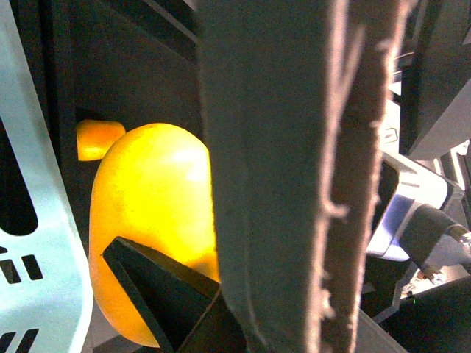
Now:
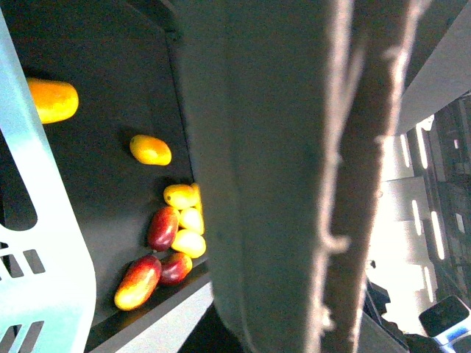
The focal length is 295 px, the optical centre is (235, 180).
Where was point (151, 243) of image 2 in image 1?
hidden
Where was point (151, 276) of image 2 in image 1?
hidden
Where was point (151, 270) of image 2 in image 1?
hidden
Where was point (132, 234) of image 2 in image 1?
hidden
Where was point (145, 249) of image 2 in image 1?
hidden
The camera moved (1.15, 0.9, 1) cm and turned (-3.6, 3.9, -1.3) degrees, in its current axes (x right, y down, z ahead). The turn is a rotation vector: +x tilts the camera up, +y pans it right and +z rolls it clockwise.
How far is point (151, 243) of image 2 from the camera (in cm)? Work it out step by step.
Same point in image 1: hidden, so can't triangulate
Estimated depth ≈ 56.8 cm
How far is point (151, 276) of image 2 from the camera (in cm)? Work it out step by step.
Same point in image 1: hidden, so can't triangulate
Estimated depth ≈ 50.8 cm
